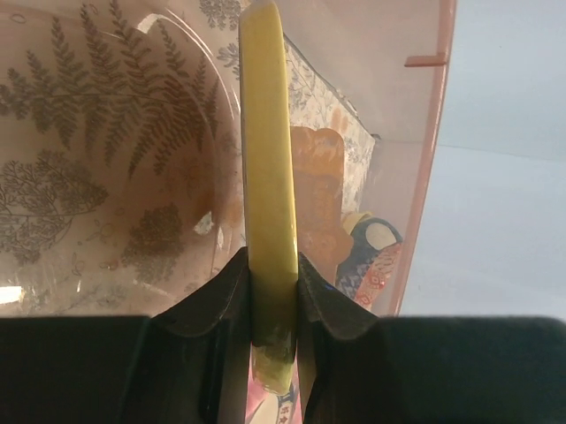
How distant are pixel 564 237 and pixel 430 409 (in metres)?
0.783

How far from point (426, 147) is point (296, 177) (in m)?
0.101

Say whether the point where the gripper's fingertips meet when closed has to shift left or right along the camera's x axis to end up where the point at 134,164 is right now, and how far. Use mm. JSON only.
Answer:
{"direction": "left", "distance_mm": 88}

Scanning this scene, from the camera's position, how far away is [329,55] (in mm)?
394

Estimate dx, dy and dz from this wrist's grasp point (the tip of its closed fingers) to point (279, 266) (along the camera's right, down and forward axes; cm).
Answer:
(0.2, -0.2, -4.0)

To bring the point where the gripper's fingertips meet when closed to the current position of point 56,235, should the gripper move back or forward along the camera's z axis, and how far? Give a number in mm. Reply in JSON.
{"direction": "forward", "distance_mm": 36}

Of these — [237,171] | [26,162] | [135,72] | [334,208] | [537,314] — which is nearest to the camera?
[26,162]

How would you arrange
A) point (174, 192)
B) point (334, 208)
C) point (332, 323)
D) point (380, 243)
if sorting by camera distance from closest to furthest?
point (332, 323) < point (174, 192) < point (334, 208) < point (380, 243)

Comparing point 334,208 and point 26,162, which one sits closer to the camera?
point 26,162

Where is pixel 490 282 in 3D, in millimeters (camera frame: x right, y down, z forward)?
(417, 130, 668)

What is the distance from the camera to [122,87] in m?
0.200

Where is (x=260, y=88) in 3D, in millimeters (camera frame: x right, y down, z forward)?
(-5, -41, 111)

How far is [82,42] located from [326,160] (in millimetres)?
176

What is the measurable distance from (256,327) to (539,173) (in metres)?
0.741

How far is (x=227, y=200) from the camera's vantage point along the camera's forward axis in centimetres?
31.7

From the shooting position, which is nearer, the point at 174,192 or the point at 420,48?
the point at 420,48

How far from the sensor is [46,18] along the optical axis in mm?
159

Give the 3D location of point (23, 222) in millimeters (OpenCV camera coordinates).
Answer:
(-125, 3, 170)

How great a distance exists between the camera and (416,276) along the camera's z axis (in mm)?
728

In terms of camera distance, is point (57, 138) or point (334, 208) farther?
point (334, 208)

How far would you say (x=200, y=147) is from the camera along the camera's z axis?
10.61 inches

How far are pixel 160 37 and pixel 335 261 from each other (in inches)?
8.52

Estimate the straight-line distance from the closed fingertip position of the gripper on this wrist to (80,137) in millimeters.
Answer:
125

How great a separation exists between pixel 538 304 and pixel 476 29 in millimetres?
551

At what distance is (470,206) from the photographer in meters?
0.692

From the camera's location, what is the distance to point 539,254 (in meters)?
0.637

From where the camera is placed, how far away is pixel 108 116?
0.645ft
